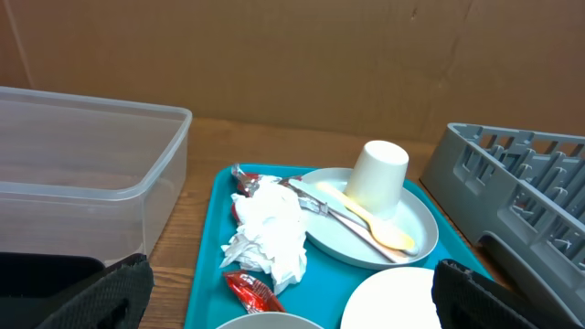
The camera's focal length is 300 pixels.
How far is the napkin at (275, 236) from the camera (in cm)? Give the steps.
True span: about 6.8 cm
Opposite edges: (236, 229), (304, 241)
Span in the image = sqrt((304 - 236)^2 + (241 - 229)^2) = 69 px
Depth = focal length * true span / span in the image = 300 * 6.8 / 69 = 29.6 cm
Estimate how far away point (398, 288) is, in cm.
28.4
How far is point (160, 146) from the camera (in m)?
0.39
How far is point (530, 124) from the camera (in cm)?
66.1
